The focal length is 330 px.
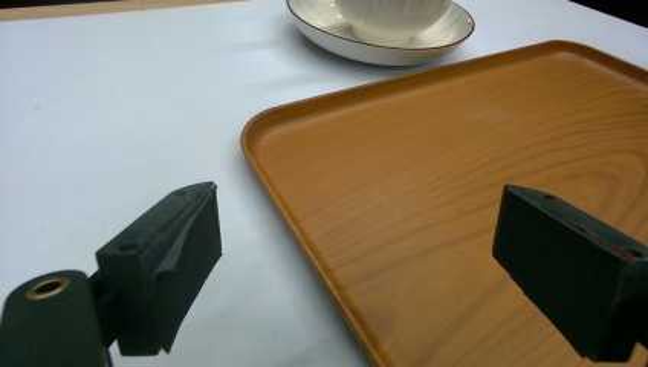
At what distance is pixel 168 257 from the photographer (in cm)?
6.9

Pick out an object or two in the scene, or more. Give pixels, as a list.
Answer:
- tray (459, 176)

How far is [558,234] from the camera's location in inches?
2.79

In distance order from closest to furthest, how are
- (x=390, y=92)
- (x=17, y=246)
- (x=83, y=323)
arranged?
1. (x=83, y=323)
2. (x=17, y=246)
3. (x=390, y=92)

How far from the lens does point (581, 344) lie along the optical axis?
0.066 metres

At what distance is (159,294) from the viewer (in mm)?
66

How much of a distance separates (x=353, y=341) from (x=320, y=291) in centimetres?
2.6

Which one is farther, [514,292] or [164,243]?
[514,292]

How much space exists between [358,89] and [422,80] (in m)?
0.065

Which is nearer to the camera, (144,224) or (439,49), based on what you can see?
(144,224)

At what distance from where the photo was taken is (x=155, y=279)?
0.212ft

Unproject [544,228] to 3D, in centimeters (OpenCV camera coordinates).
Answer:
(5.0, 1.0, 7.4)

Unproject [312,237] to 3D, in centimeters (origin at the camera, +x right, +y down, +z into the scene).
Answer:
(-0.6, 2.7, 16.9)

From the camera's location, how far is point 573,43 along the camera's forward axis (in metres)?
0.346

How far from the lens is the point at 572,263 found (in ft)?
0.220

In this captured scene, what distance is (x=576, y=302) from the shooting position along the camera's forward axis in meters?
0.066

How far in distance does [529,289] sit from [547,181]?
164 millimetres

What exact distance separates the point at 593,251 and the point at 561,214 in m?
0.012
